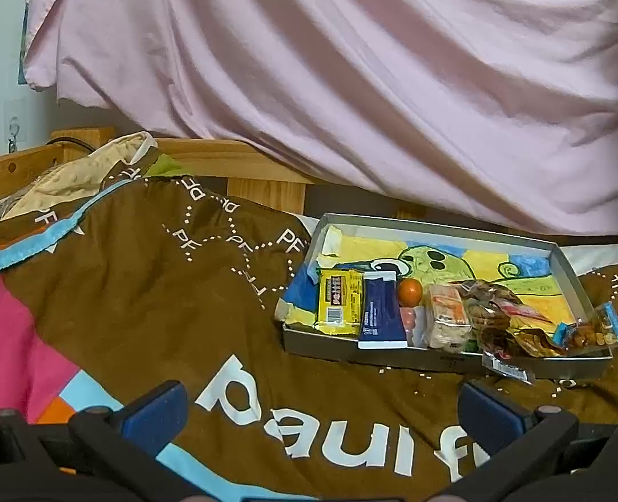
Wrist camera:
Along the viewing direction, how far away is the small orange fruit located at x=411, y=290?
1: 8.3 centimetres
2: 26.2 centimetres
3: 14.8 centimetres
4: 46.3 centimetres
4

what is distance between the yellow packet located at x=339, y=302 and the wrapped cracker pack located at x=447, y=321
1: 14.1 centimetres
2: 20.6 centimetres
3: 30.1 centimetres
1

Which has the larger depth value, the spot at x=41, y=20 or the blue-edged bag located at x=592, y=335?
1: the spot at x=41, y=20
2: the blue-edged bag located at x=592, y=335
1

What's the depth of the dark blue packet located at x=380, y=312 in this frame?
1: 9.6 centimetres
2: 20.2 centimetres
3: 42.7 centimetres
3

